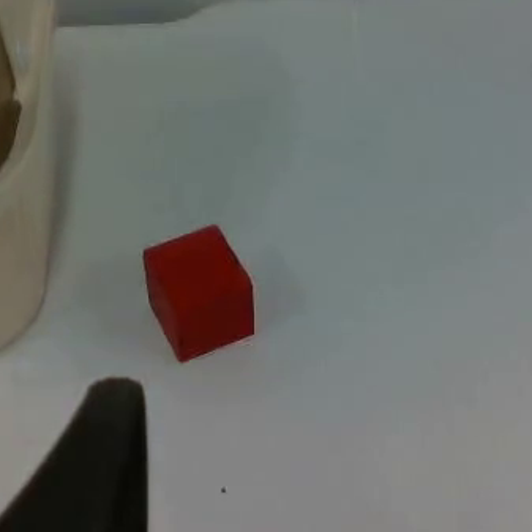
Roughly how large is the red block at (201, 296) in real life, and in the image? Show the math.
True size ≈ 6.9 cm
Edge pixels: (178, 237), (222, 346)
Size in pixels = √((222 - 178)² + (346 - 237)²) = 118 px
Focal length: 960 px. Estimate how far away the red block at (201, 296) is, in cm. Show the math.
Distance = focal length × true size / size in pixels = 960 × 6.9 / 118 = 56.1 cm
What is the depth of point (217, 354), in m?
0.561
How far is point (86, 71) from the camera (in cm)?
76.3
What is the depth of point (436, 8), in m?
0.794
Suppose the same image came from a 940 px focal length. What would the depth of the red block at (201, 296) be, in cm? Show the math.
Distance = focal length × true size / size in pixels = 940 × 6.9 / 118 = 55.0 cm
